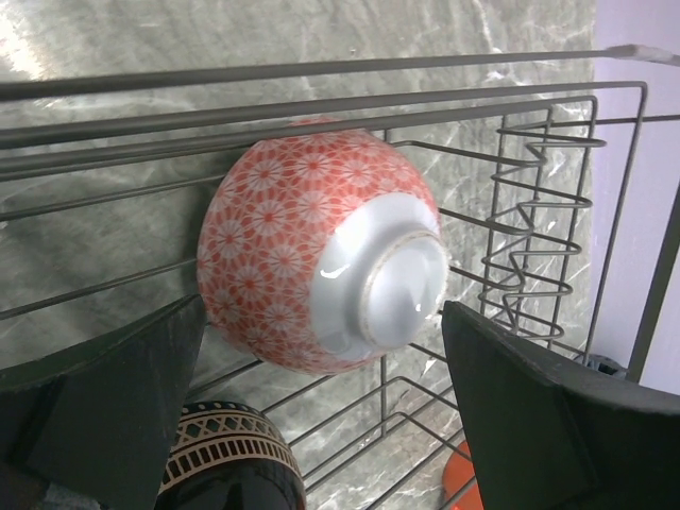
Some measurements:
How far is pixel (310, 427) beyond pixel (596, 470) as seen from the camera? (Unit: centimeters) Tell me briefly.
Answer:
The difference in camera distance, pixel (310, 427) minus pixel (596, 470), is 20.7 cm.
depth of pixel (205, 306)
(Unit: centimeters) Tell me briefly.
Answer:
The depth of pixel (205, 306) is 15.3 cm.
Say how far pixel (205, 306) is from pixel (328, 272). (Unit: centimeters) Tell me briefly.
Answer:
In the real scene, pixel (205, 306) and pixel (328, 272) are separated by 5.1 cm, point to point.
Could you check which is nearer to the camera, pixel (205, 436) or pixel (328, 272)? Tell me briefly.
Answer:
Pixel (205, 436) and pixel (328, 272) differ in depth, and the closer of them is pixel (328, 272).
Are the camera and pixel (85, 175) separated by more than 7 cm?
Answer:
yes
In the actual world, pixel (205, 436) is how far from pixel (596, 470)? (Unit: centimeters) Tell me briefly.
Answer:
The actual distance between pixel (205, 436) and pixel (596, 470) is close to 14.2 cm.
Tell me how far into the scene pixel (47, 202) sits, measured from the camera. (Unit: centimeters) Tell me briefly.
Answer:
The z-distance from the camera to pixel (47, 202) is 14.5 cm.
Roughly how far is pixel (47, 202) from pixel (310, 427) in the actual scene? (Unit: centimeters) Tell me briefly.
Answer:
Measured in 3D, the distance from pixel (47, 202) to pixel (310, 427) is 19.8 cm.
